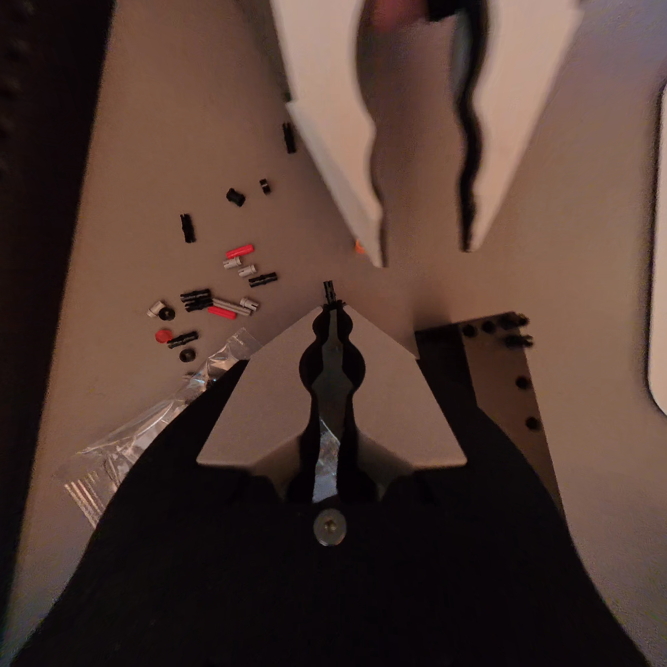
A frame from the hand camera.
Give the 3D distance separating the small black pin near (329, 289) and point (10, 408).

18.1 centimetres

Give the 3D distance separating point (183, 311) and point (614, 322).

25.8 centimetres

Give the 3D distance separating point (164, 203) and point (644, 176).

29.7 centimetres

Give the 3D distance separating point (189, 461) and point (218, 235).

14.2 centimetres

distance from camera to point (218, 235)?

16.9 centimetres

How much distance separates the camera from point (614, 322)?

16.9 centimetres

